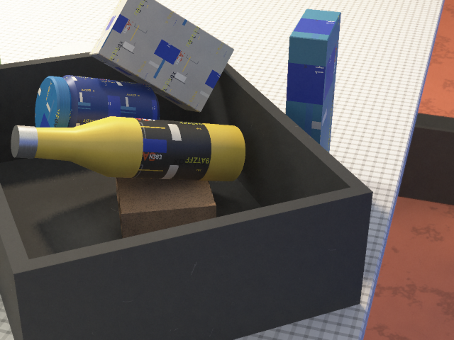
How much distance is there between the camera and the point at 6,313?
728 mm

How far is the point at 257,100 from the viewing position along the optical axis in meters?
0.844

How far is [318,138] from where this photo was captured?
2.773ft

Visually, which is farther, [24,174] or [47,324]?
[24,174]

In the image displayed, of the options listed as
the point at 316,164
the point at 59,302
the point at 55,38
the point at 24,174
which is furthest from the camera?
the point at 55,38

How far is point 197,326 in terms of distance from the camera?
0.677 metres

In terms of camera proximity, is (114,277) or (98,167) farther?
(98,167)

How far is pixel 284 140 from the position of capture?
2.619ft

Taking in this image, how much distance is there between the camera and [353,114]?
1095 millimetres

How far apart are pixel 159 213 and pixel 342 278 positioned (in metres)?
0.197

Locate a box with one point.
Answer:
(162,52)

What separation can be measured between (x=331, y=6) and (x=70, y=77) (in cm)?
78.3

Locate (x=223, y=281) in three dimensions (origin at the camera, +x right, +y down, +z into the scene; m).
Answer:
(-0.003, 0.091, 0.665)

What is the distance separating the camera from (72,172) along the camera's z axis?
3.097 feet

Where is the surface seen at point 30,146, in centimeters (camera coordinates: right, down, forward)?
(-18.1, -2.2, 75.0)

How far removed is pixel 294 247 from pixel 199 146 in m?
0.184

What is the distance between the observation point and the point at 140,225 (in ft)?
2.658

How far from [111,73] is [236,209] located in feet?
0.762
